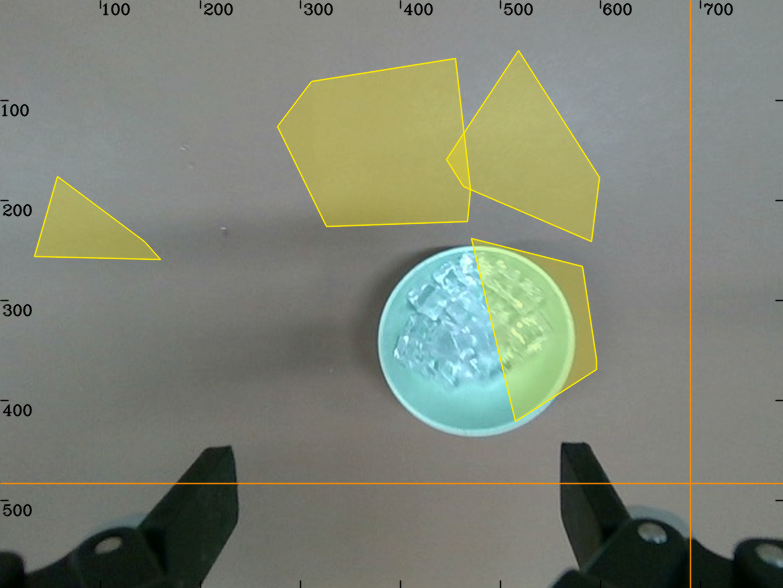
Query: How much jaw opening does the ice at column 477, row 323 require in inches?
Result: Roughly 4.1 inches.
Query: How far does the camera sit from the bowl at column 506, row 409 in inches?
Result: Its depth is about 15.5 inches.
